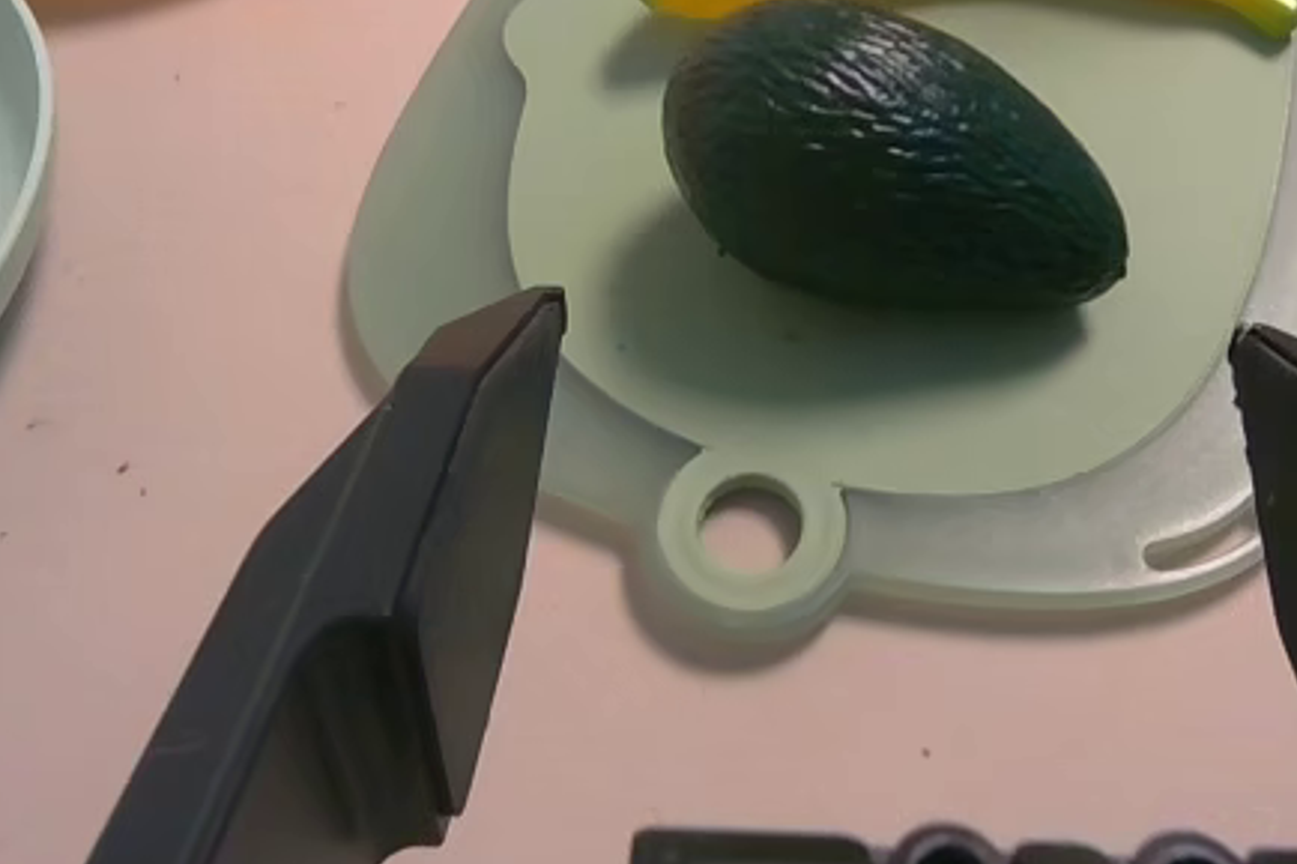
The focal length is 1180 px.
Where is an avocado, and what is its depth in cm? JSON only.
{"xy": [892, 153], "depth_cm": 20.7}
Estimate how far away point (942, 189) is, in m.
0.209
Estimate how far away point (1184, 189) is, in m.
0.261
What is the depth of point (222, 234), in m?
0.262
